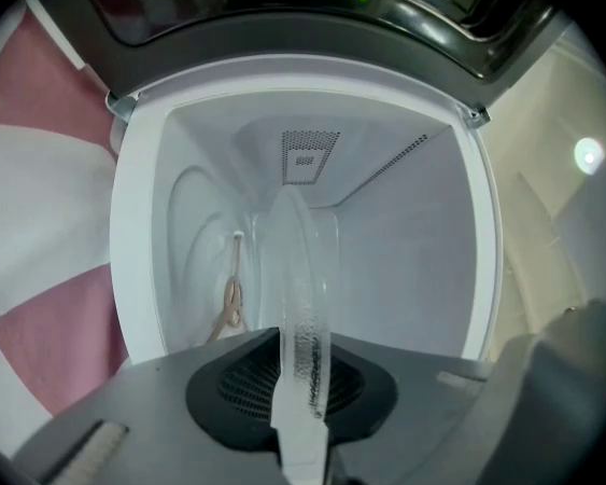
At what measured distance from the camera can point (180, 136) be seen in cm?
7.0

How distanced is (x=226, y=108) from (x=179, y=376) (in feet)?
0.439

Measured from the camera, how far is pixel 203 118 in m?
0.071

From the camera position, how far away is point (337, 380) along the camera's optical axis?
0.213 feet

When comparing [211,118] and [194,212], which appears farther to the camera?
[194,212]

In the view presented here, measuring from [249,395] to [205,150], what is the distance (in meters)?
0.163

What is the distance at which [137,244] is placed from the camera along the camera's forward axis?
54 mm

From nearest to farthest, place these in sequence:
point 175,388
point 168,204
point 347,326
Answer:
point 175,388, point 168,204, point 347,326

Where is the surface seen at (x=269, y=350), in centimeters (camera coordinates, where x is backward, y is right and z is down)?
(-8.5, -1.9, 6.5)

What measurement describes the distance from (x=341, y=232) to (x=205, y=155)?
264mm

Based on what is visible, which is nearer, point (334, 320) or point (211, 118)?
point (211, 118)

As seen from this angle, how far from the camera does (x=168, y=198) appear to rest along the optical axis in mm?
71

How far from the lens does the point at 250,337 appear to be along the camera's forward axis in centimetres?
8.6

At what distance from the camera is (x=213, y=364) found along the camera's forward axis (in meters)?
0.055

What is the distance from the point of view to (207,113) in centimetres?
6.9

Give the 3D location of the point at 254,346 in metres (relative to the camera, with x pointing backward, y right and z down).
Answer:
(-0.075, -0.025, 0.055)

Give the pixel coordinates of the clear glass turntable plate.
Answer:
(297,281)

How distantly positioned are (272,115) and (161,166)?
0.069 meters
